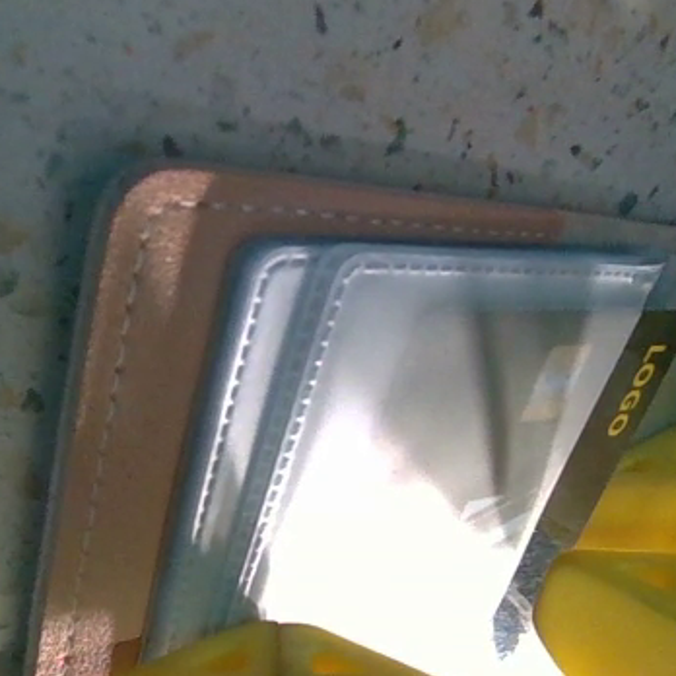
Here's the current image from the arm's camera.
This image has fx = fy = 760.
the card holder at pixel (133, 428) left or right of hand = left
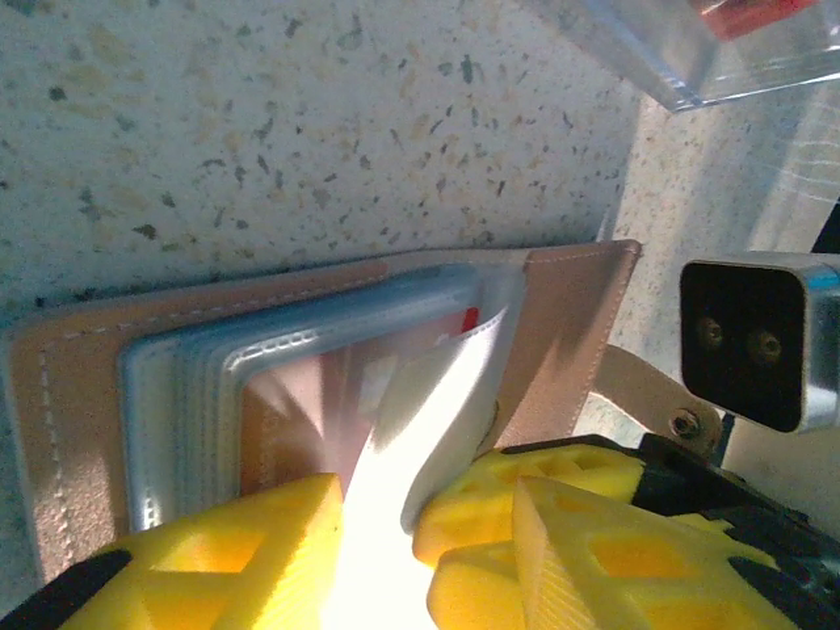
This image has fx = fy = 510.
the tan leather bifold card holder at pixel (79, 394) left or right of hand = left
